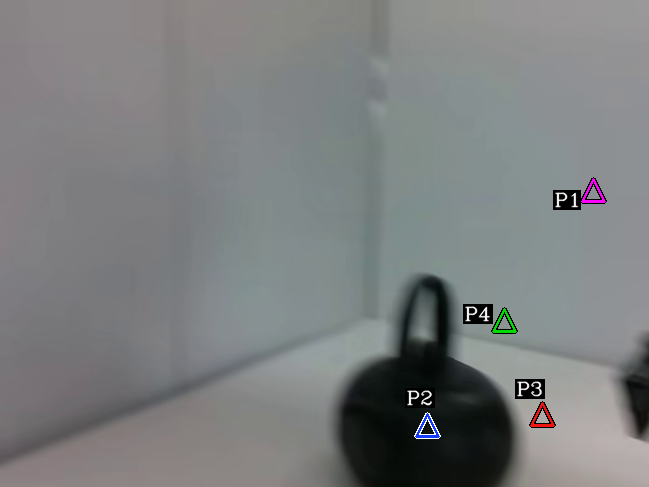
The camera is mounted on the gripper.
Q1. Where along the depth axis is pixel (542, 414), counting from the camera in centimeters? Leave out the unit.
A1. 60.6

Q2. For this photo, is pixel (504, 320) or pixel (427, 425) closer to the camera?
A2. pixel (427, 425)

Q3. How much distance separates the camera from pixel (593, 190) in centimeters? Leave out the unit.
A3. 79.5

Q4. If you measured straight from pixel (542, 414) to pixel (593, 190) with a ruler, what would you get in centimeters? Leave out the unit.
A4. 32.9

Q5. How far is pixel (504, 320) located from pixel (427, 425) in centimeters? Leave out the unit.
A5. 49.6

